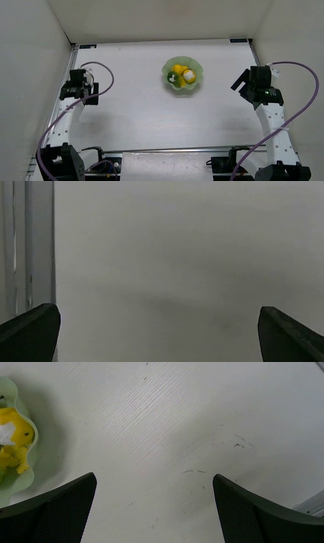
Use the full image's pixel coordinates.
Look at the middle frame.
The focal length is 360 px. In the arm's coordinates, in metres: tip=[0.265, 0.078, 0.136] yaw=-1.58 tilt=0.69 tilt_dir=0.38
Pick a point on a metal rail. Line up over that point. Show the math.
Metal rail: pixel (28, 188)
Going straight down, the gripper lands at: (213, 255)
Error right in the image ≈ -0.162 m
Error up in the image ≈ 0.047 m
Image right, in the arm's axes = (cos(yaw), sin(yaw)) = (cos(-1.58), sin(-1.58)) = (-0.009, -1.000)
Image up, in the arm's axes = (-sin(yaw), cos(yaw)) = (1.000, -0.009)
Move = error right × image right + error up × image up = -0.162 × (-0.009, -1.000) + 0.047 × (1.000, -0.009) = (0.048, 0.162) m
Target = tip + move = (0.265, 0.078) + (0.048, 0.162) = (0.313, 0.240) m
Distance to move = √(0.048² + 0.162²) = 0.169 m
Lined up already (within 0.02 m)? 0.169 ≥ 0.02, so no
